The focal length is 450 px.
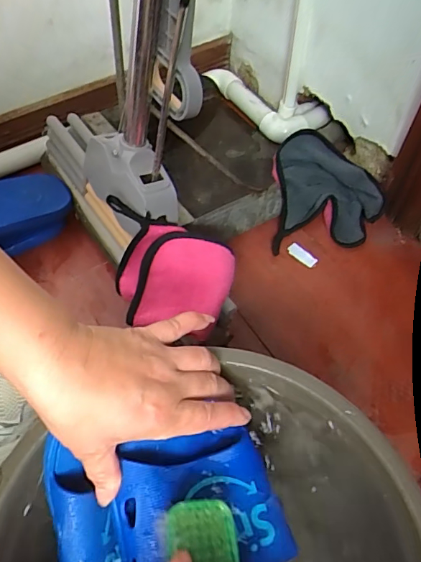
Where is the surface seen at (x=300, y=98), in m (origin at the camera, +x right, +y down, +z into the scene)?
(0.147, -0.296, 0.725)

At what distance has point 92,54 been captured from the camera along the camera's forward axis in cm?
65.1

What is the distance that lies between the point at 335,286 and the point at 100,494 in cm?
40.4

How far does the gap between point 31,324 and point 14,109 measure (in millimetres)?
531

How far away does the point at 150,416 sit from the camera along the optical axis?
253 mm

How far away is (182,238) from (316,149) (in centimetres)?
25.7

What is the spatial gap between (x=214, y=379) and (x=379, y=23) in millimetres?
603

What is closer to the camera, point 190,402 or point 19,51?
point 190,402

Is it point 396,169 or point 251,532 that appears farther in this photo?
point 396,169

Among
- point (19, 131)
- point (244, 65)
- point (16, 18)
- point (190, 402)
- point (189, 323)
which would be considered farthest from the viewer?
point (244, 65)

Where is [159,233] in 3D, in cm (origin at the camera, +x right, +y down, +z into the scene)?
(-5.4, -5.0, 47.8)

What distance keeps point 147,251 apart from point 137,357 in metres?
0.221

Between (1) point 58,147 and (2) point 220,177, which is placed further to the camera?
(2) point 220,177

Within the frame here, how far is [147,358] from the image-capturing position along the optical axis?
0.273m

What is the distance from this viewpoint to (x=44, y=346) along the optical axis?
240mm

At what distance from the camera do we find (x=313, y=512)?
0.295 m

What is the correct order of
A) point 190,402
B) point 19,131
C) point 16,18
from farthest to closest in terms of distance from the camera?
1. point 19,131
2. point 16,18
3. point 190,402

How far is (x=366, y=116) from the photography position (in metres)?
0.610

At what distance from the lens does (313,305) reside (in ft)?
1.866

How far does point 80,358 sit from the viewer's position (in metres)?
0.248

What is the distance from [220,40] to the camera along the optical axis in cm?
76.7

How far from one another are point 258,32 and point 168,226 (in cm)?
44.1

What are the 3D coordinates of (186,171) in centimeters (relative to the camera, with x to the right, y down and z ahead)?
(-3.7, -17.0, 69.3)
